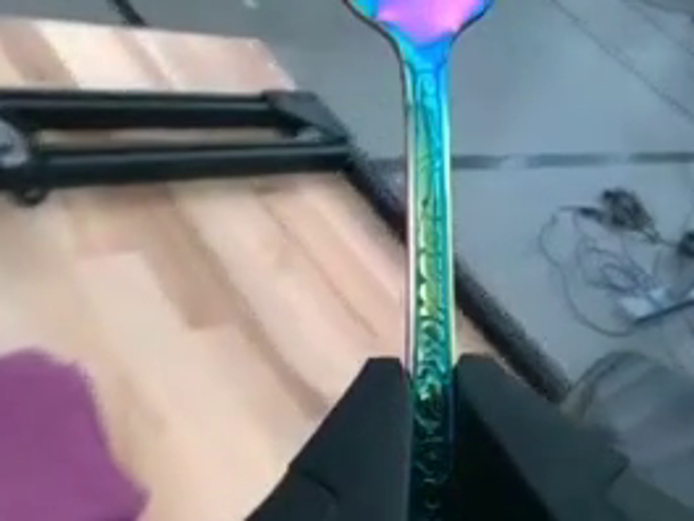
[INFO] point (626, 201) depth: 3.32 metres
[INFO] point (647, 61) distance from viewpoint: 4.71 metres
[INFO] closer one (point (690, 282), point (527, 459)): Point (527, 459)
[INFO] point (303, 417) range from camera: 0.48 metres
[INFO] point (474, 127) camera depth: 3.10 metres
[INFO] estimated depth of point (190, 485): 0.41 metres
